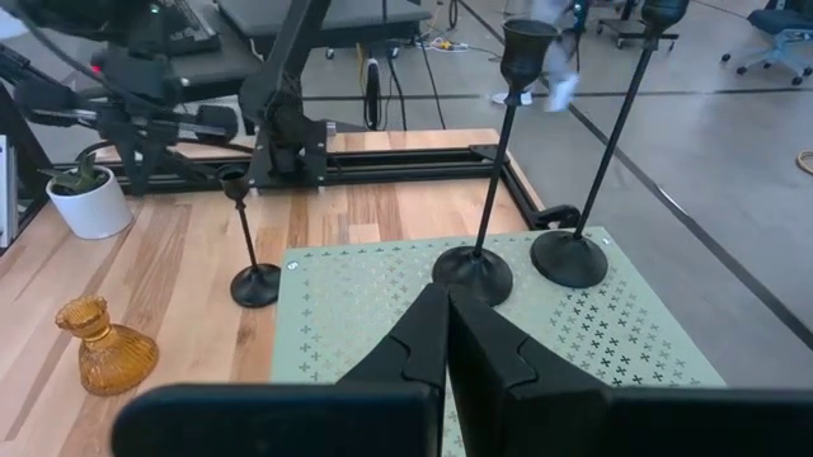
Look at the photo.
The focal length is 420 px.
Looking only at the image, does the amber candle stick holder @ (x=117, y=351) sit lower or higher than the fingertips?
lower
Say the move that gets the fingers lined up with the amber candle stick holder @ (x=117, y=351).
left by 29.3cm and down by 19.4cm
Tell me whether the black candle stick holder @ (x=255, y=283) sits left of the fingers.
yes
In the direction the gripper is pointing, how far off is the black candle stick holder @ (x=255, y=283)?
35.1cm
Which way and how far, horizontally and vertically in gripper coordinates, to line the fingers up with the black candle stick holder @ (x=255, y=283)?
left by 19.4cm and down by 17.9cm
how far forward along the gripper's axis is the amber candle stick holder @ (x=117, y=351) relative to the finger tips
23.8cm
